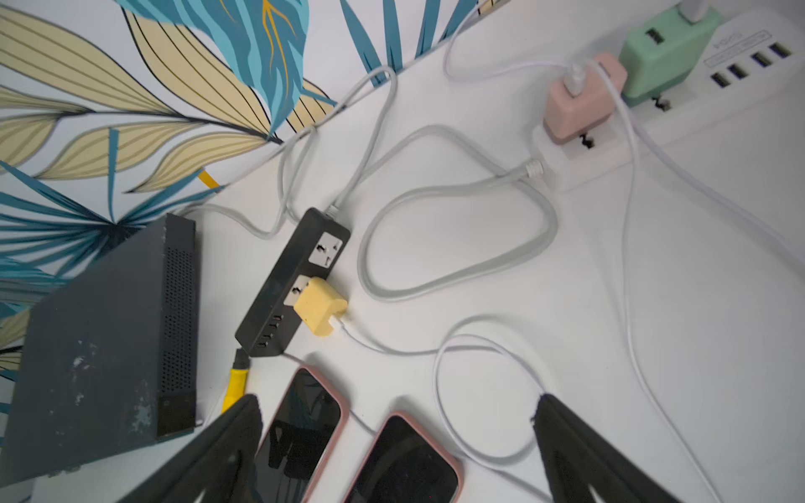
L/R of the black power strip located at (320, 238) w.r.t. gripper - left
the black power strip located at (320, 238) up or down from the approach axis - down
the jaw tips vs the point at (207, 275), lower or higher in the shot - lower
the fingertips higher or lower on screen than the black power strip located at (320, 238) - lower
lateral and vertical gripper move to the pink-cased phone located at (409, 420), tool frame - 0.9 cm to the right / 14.0 cm down
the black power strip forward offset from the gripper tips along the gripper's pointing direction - 21.1 cm
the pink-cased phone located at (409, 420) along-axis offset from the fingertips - 9.1 cm
